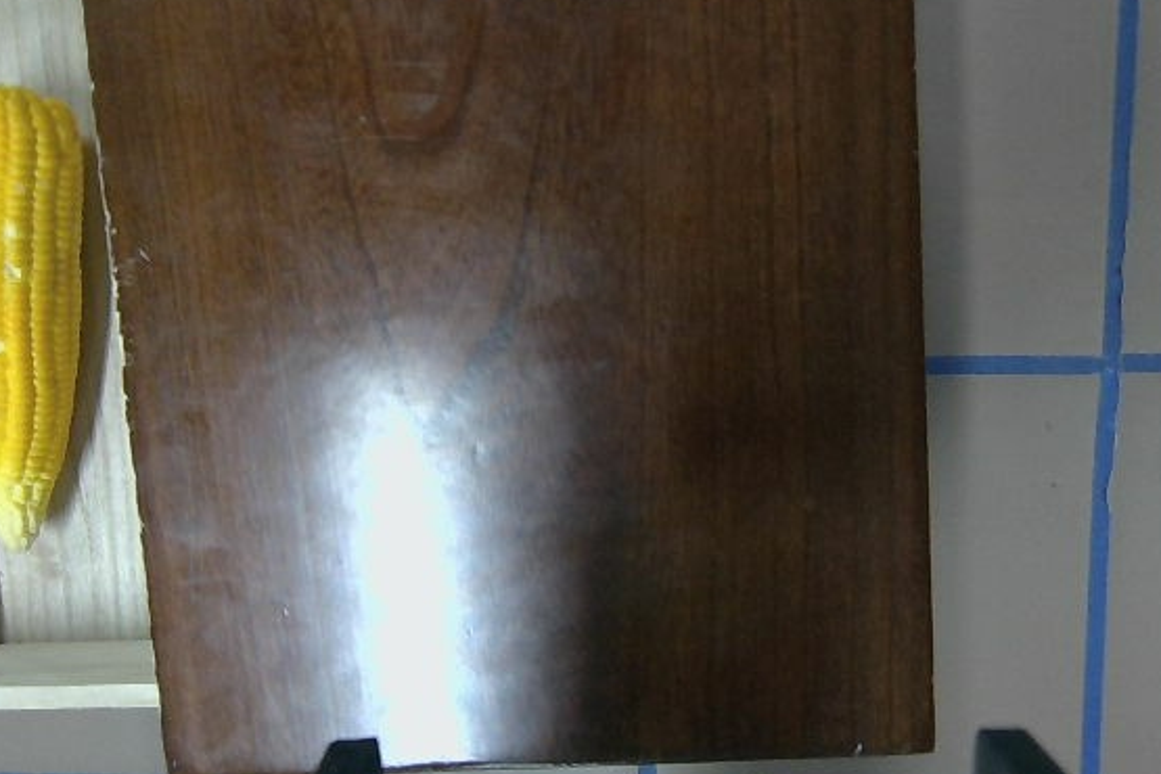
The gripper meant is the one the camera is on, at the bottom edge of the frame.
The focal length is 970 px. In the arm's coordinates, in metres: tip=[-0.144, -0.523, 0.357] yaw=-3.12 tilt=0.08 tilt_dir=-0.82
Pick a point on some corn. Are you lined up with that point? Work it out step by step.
Corn: at (11, 153)
Spot straight below the gripper: (662, 557)
Offset right in the picture: about -0.238 m
Offset up in the picture: about 0.144 m
Picture right, in the arm's axes = (cos(yaw), sin(yaw)) = (cos(-3.12), sin(-3.12)) = (-1.000, -0.022)
Picture up, in the arm's axes = (-sin(yaw), cos(yaw)) = (0.022, -1.000)
Move = offset right * picture right + offset up * picture up = -0.238 * (-1.000, -0.022) + 0.144 * (0.022, -1.000) = (0.241, -0.139) m
Goal = tip + move = (-0.144, -0.523) + (0.241, -0.139) = (0.097, -0.662) m
Length of the move = sqrt(0.241^2 + (-0.139)^2) = 0.278 m
Lined up (within 0.02 m)? 0.278 >= 0.02, so no
